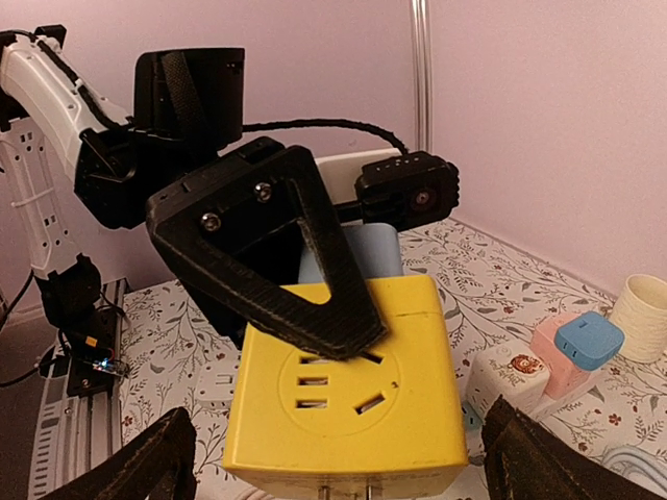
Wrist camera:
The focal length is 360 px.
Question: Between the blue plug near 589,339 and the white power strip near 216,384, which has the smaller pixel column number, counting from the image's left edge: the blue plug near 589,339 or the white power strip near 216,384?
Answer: the white power strip

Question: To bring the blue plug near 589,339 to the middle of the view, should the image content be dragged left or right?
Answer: left

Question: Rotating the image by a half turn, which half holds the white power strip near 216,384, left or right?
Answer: right

